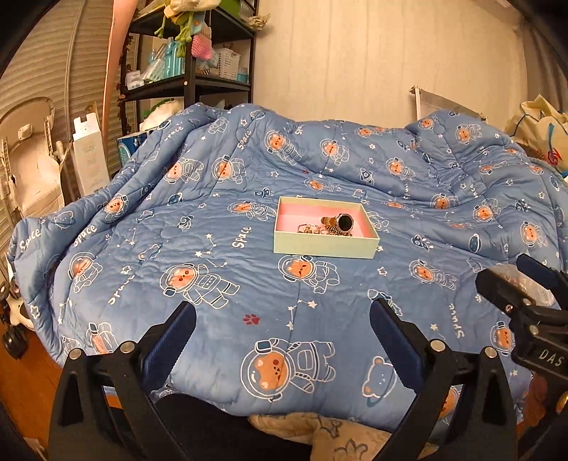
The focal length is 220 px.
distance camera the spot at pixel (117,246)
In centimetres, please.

about 36.9 centimetres

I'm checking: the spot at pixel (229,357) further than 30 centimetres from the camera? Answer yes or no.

no

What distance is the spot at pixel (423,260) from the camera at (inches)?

about 16.2 inches

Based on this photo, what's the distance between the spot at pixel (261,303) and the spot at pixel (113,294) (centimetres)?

about 25.0 centimetres

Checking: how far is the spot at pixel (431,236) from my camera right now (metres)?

about 0.467 metres

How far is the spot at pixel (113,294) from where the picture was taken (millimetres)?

about 267 millimetres

